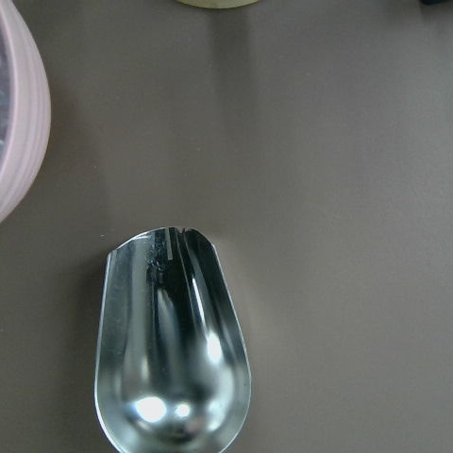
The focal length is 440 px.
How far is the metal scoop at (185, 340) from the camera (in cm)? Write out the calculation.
True size ≈ 9.3 cm
Endpoints: (97, 340), (243, 340)
Size in pixels = 243 − 97 = 146 px
Depth = focal length × true size ÷ size in pixels = 440 × 9.3 ÷ 146 = 28.0 cm
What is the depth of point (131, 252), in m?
0.28
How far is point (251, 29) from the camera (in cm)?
28.8
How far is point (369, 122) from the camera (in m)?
0.29
